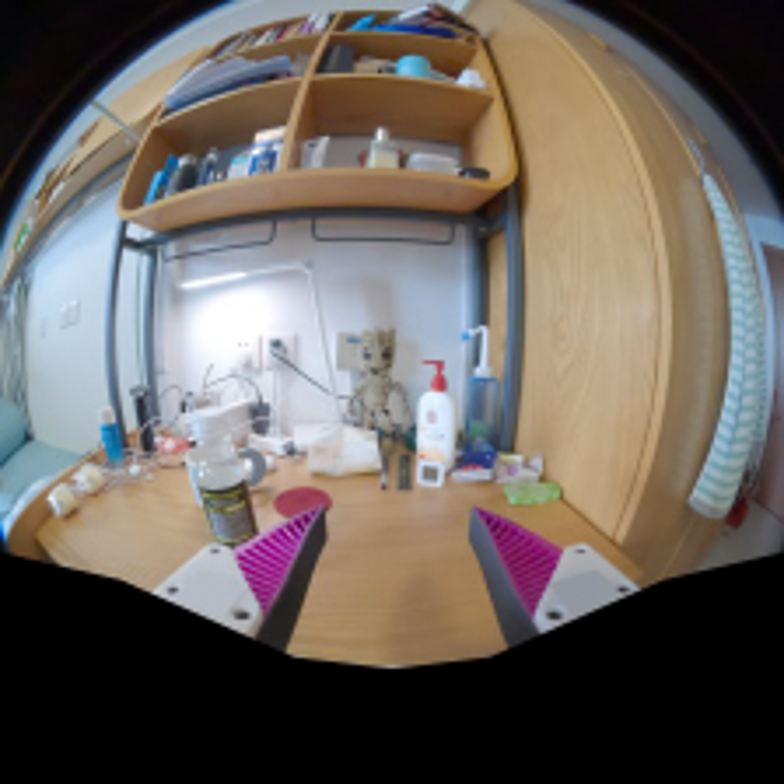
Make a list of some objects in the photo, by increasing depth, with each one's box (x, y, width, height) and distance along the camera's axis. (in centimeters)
clear bottle with black label: [196, 438, 63, 108], 23.7 cm
red round coaster: [273, 486, 59, 32], 42.6 cm
green plastic packet: [504, 483, 56, 21], 43.9 cm
white pump bottle: [416, 360, 42, 123], 52.1 cm
Groot figurine: [350, 329, 63, 105], 61.8 cm
blue bottle: [462, 326, 38, 143], 62.1 cm

